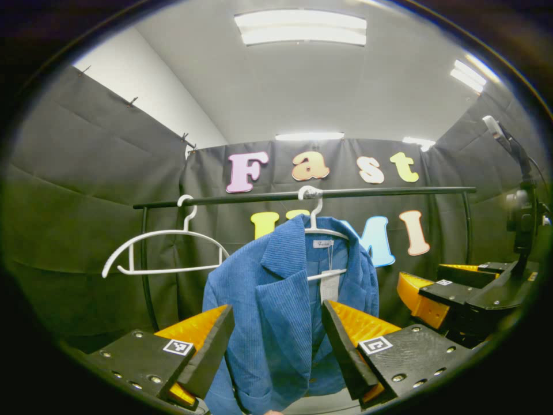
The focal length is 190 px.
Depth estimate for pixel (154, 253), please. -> From where the picture was taken, pixel (154, 253) is about 0.86 m away.
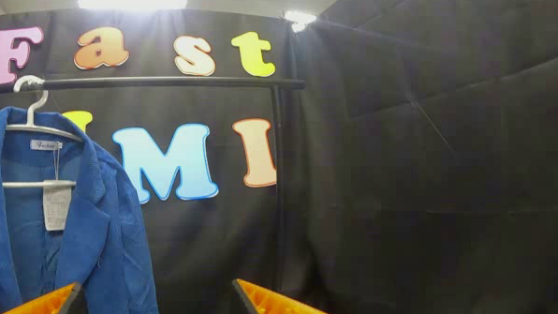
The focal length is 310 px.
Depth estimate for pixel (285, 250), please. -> From where the picture was taken, pixel (285, 250) is about 1.13 m away.
